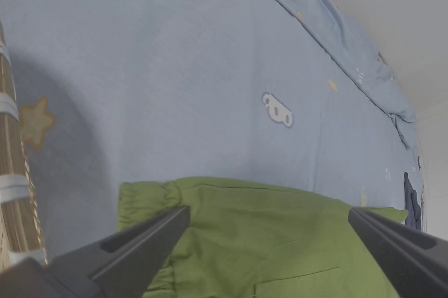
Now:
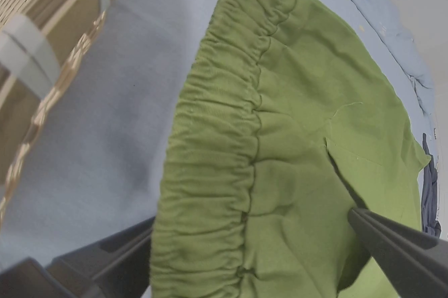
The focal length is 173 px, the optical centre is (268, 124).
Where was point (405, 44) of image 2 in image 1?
[385, 85]
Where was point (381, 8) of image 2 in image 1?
[358, 53]
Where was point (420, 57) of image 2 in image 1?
[400, 93]
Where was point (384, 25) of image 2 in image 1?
[361, 71]
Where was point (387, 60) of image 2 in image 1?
[364, 110]
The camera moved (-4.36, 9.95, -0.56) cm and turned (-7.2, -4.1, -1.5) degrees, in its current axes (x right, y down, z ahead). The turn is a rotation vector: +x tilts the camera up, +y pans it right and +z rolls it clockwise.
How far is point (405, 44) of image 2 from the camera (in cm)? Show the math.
In image 1: (385, 85)
Lens distortion: too large to triangulate
Estimated depth ≈ 48.7 cm
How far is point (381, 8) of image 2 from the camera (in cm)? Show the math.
In image 1: (358, 53)
Lens distortion: too large to triangulate
Estimated depth ≈ 40.8 cm
